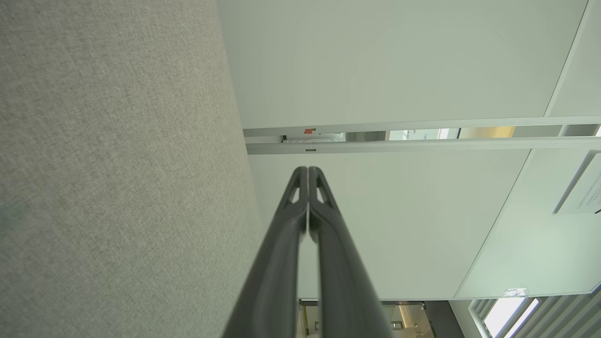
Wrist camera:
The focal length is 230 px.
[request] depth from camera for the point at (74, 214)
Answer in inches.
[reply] Approximately 5.2 in.
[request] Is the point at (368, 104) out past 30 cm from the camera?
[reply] Yes
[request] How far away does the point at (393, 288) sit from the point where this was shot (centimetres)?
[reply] Somewhere near 109.0 cm.
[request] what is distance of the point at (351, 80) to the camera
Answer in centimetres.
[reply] I'd estimate 64.9 cm.
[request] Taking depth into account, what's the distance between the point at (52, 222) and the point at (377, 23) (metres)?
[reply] roughly 0.676 m
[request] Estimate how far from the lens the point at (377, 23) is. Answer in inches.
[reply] Looks like 22.5 in.
